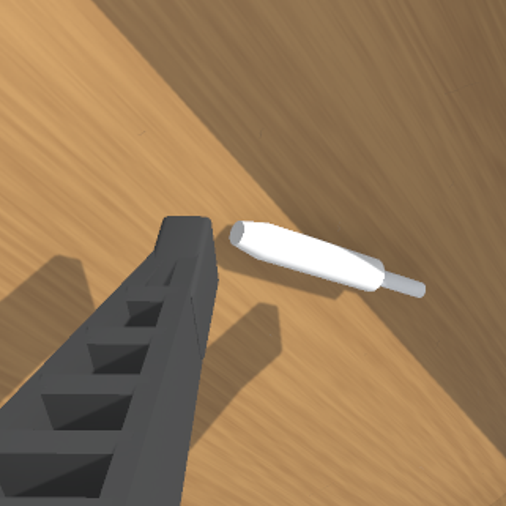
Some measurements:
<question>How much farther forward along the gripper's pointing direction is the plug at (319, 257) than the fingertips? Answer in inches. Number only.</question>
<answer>1.0</answer>
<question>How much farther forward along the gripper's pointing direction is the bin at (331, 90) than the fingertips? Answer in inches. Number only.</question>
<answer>1.4</answer>
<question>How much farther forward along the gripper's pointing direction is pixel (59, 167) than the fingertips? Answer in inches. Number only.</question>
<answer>0.5</answer>
